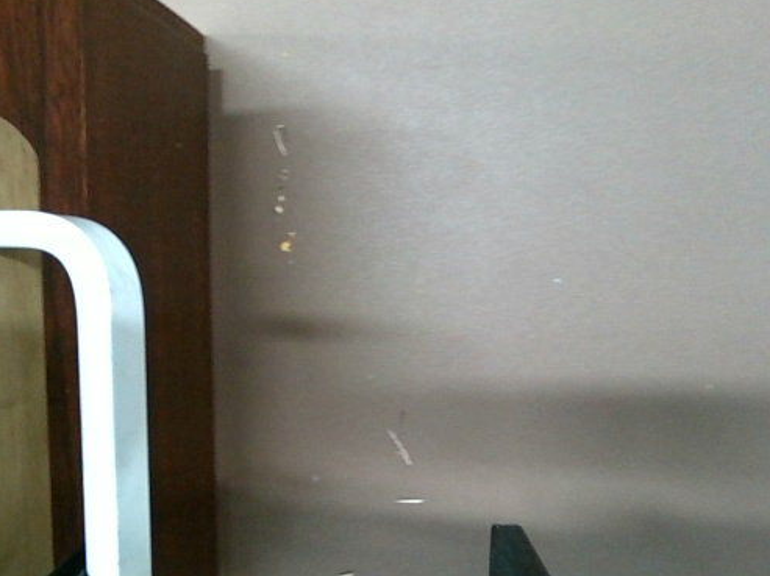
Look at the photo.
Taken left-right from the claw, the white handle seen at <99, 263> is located 3.9 cm to the left.
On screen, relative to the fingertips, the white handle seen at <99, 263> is higher.
